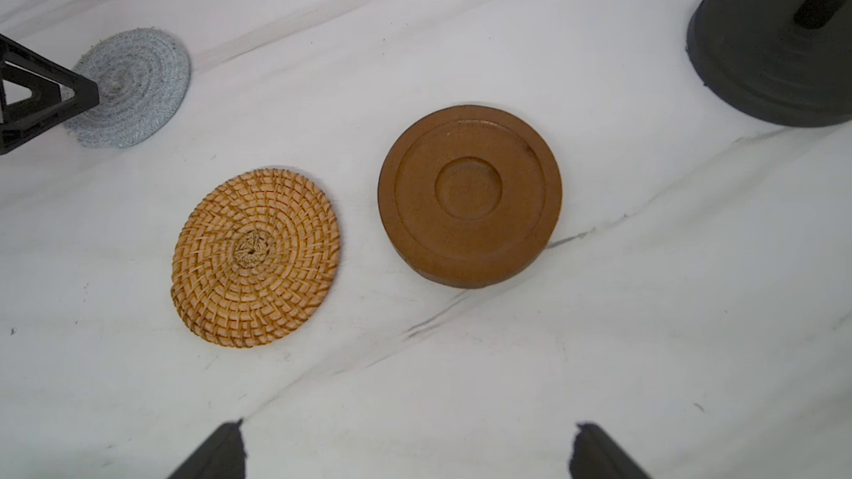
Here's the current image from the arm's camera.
- Suppose someone mistakenly exchanged the positions of the brown wooden disc near x=469, y=178 and the woven tan disc near x=259, y=244. Would the woven tan disc near x=259, y=244 end up on the left or right of the brown wooden disc near x=469, y=178 from this camera's view?
- right
- Splitting the image down the middle and listing items per half, on which half's list, right or left, does the woven tan disc near x=259, y=244 appear?
- left
